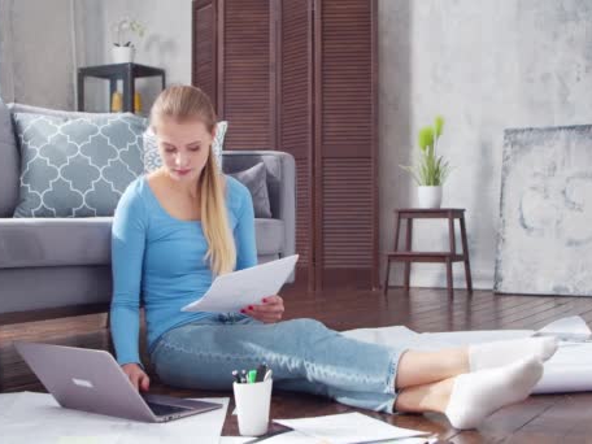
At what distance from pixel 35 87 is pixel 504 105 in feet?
10.5

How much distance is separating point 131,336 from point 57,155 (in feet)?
3.83

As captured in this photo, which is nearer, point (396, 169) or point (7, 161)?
point (7, 161)

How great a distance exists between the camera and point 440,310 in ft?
11.6

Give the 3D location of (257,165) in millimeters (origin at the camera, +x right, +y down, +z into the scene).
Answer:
(-143, -212, 2998)

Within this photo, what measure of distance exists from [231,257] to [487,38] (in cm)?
331

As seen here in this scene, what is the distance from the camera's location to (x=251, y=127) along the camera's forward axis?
5054 millimetres

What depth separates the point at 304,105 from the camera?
4.87 metres

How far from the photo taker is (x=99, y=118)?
2.87m

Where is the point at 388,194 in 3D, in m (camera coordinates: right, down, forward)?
(0.58, -0.17, 4.98)

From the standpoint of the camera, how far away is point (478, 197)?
4.70 metres

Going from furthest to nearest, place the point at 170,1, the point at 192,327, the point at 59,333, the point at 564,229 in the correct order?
the point at 170,1
the point at 564,229
the point at 59,333
the point at 192,327

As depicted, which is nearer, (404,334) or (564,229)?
(404,334)

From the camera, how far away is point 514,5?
4.59 m

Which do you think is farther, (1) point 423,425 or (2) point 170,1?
(2) point 170,1

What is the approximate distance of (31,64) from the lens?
5.57m

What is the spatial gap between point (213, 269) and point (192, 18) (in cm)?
389

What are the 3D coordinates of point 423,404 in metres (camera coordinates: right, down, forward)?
(0.24, 0.34, 1.47)

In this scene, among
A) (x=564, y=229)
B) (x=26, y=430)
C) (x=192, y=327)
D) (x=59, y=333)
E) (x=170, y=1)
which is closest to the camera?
(x=26, y=430)

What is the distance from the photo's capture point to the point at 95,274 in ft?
7.22

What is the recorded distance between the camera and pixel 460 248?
4802 millimetres

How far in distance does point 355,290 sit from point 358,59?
1388 mm

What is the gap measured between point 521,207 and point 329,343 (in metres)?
3.18
